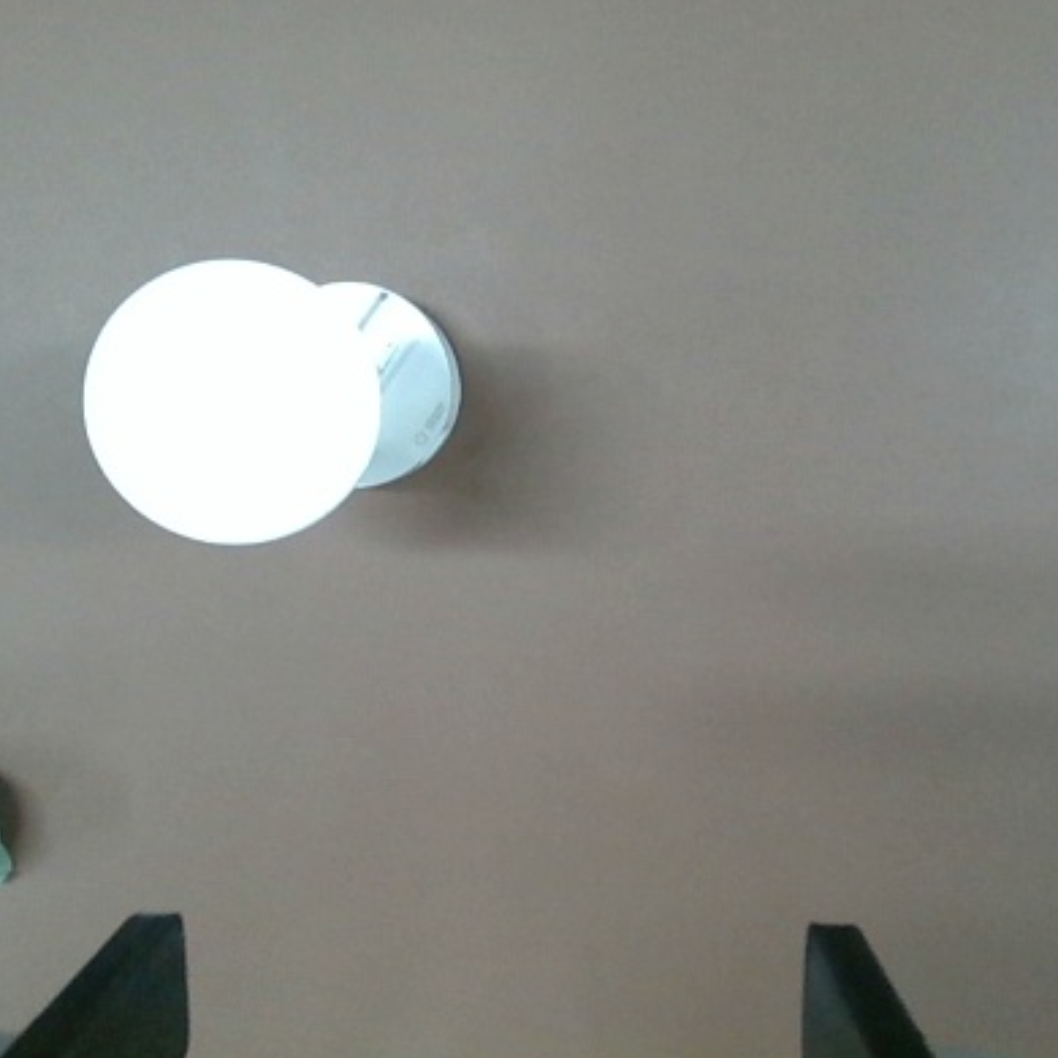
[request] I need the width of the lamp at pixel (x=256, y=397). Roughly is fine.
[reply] 4in
